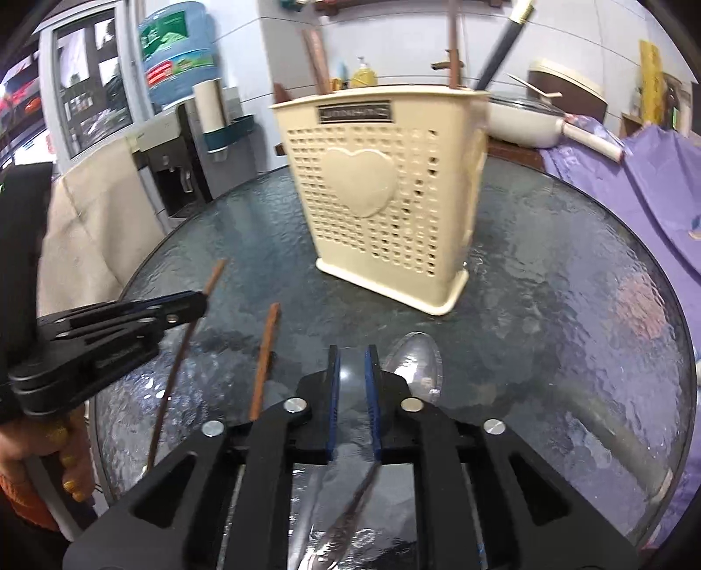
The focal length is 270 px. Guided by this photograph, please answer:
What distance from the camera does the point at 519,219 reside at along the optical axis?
28.8cm

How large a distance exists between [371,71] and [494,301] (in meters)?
1.073

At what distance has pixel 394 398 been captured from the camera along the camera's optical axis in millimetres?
85

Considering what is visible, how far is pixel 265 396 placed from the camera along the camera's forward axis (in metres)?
0.168

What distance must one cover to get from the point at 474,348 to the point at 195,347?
22.8cm

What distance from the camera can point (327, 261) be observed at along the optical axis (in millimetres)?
250

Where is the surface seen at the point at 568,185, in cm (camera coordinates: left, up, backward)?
(-41.4, 18.5, -36.0)

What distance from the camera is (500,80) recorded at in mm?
685

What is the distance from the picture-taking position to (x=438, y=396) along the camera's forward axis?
0.153 meters

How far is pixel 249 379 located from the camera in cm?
17.9

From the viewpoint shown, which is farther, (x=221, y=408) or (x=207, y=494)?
(x=221, y=408)

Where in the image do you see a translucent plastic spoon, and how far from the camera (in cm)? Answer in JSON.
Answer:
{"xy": [351, 377], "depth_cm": 17.3}

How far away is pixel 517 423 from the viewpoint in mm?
127

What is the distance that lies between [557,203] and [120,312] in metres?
0.529

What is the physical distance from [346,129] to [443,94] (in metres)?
0.063

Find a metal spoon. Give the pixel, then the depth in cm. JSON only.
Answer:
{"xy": [416, 364], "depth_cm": 17.2}

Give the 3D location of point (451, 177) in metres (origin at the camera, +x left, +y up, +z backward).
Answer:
(-0.052, 0.054, -0.123)

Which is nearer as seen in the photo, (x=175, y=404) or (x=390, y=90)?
(x=390, y=90)

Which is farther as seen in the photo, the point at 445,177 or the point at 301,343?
the point at 301,343
